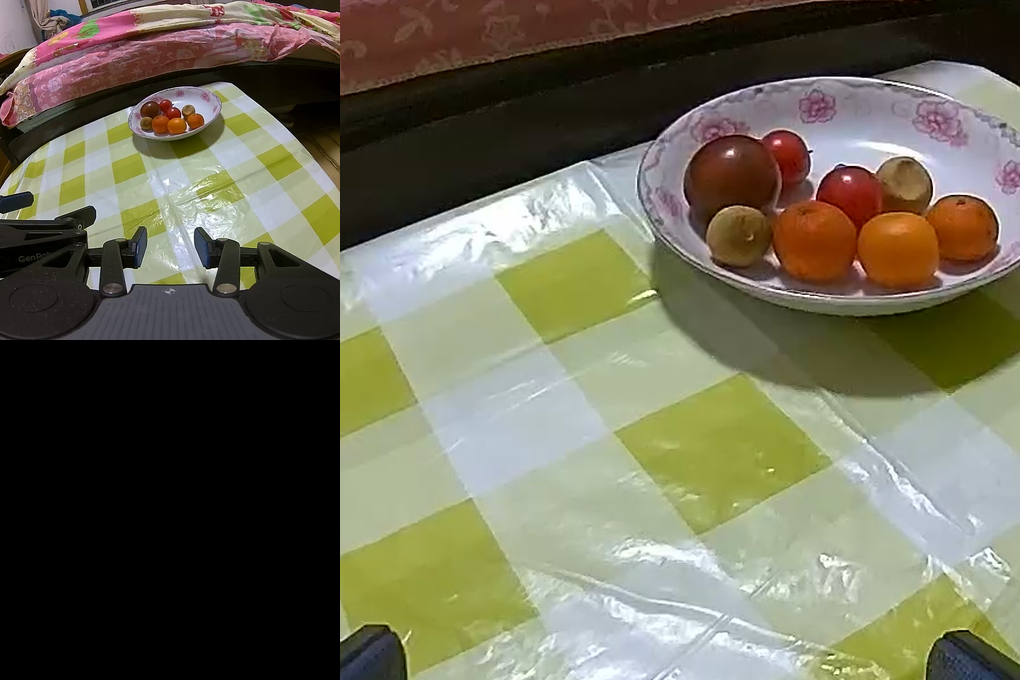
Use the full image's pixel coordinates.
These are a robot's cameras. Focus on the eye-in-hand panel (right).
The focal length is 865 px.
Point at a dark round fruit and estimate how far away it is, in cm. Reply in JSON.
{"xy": [730, 175], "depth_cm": 35.6}
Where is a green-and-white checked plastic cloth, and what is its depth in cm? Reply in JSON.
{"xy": [718, 444], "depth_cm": 30.6}
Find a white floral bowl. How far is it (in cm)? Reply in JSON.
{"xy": [1019, 177], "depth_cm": 36.1}
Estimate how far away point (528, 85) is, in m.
0.409
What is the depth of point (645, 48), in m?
0.423
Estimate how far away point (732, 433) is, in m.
0.309
